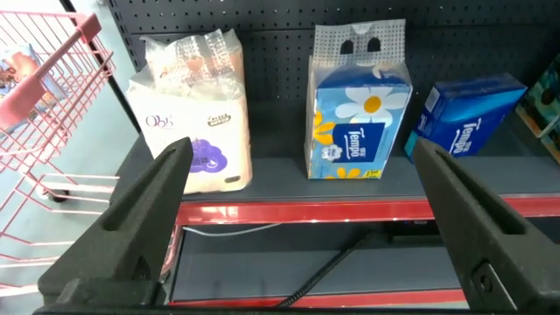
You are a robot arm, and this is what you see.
Q: I want to know how far the spot at (536,108) is from the spot at (256,269). (Unit: inches)
A: Somewhere around 30.4 inches.
Q: How far is the spot at (199,273) from me, looking through this camera? (Unit: inches)
A: Estimated at 32.3 inches.
Q: I need the actual distance from the spot at (199,273) to the spot at (403,183), not the on-screen one. (Unit: inches)
A: Best guess: 23.9 inches.
Q: What distance is the spot at (403,183) from the camera at? (Unit: inches)
A: I'd estimate 20.7 inches.
Q: Can you tell me which is farther away, the spot at (256,269) or the spot at (396,144)?
A: The spot at (256,269) is the more distant one.
